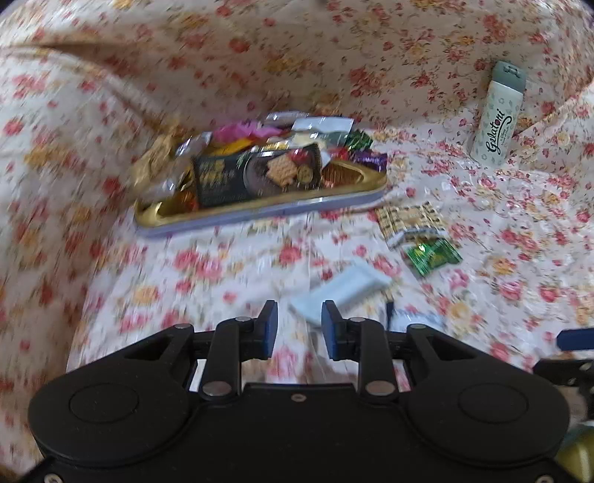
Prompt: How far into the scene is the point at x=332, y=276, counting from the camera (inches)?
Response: About 9.7 inches

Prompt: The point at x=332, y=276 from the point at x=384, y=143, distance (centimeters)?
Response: About 28.2 centimeters

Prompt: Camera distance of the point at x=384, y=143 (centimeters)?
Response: About 42.1 centimeters

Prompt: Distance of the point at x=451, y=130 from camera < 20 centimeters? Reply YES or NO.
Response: NO

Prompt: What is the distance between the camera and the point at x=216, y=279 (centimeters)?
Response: About 25.0 centimeters

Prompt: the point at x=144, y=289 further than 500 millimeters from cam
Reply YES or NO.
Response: NO

